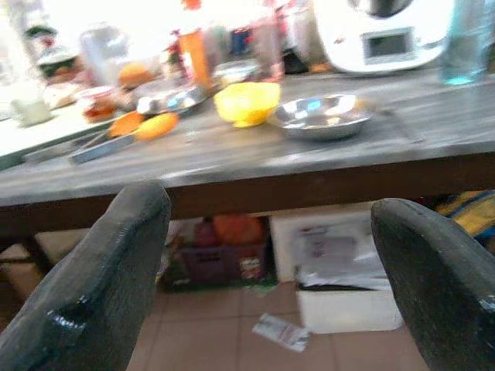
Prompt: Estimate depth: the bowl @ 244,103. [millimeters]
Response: Approximately 512 millimeters.

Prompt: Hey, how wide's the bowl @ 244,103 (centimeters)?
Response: My estimate is 10.6 centimeters.

